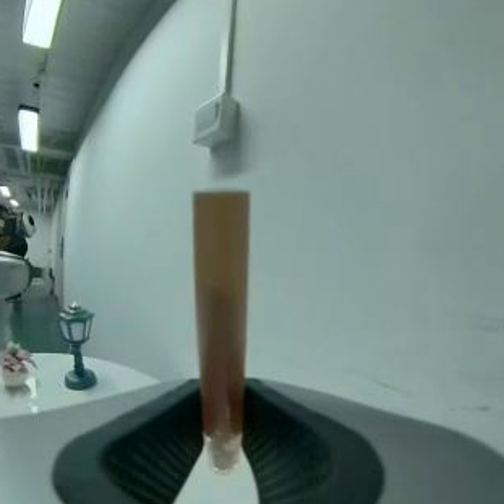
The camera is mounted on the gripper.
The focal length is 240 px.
How wide does the hand have to open to take the slim pinkish-brown stick?
approx. 0.016 m
